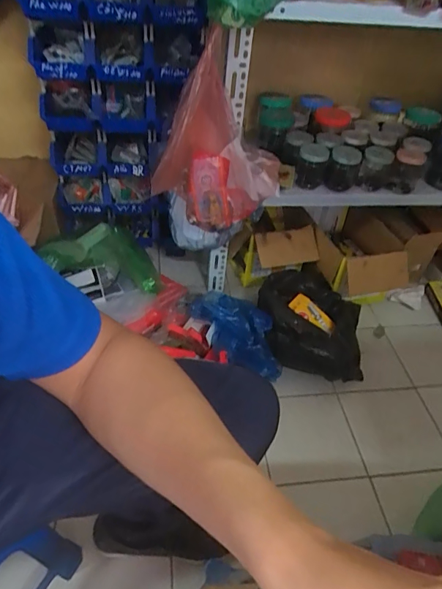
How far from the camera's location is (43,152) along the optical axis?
3.854ft

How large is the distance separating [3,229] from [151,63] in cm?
80.1

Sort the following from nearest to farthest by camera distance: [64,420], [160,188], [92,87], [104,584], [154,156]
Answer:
[64,420] → [104,584] → [160,188] → [92,87] → [154,156]

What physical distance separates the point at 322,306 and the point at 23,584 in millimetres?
815

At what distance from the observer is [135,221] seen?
1.29 meters

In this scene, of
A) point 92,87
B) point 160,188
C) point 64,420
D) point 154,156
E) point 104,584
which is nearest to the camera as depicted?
point 64,420

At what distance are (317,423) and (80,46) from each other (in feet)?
3.22

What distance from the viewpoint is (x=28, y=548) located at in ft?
1.88

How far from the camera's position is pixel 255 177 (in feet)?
2.67

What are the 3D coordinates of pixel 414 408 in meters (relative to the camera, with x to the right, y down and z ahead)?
(0.437, 0.258, 0.949)

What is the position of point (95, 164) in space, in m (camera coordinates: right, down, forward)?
(-0.325, -0.336, 1.089)

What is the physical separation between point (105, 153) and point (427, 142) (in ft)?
2.59

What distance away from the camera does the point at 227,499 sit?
9.13 inches

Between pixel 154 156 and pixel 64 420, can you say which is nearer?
pixel 64 420

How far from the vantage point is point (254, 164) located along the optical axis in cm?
80.6

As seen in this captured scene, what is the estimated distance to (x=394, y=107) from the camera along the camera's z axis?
105.9cm

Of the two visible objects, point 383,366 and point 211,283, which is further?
point 211,283

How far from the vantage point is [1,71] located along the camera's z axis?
1041 millimetres

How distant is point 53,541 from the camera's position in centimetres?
63.9

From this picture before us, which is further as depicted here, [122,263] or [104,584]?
[122,263]

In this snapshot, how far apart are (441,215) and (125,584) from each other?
1.26m

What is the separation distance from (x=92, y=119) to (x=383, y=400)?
92.1cm

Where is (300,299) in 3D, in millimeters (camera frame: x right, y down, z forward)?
(200, 12, 1062)
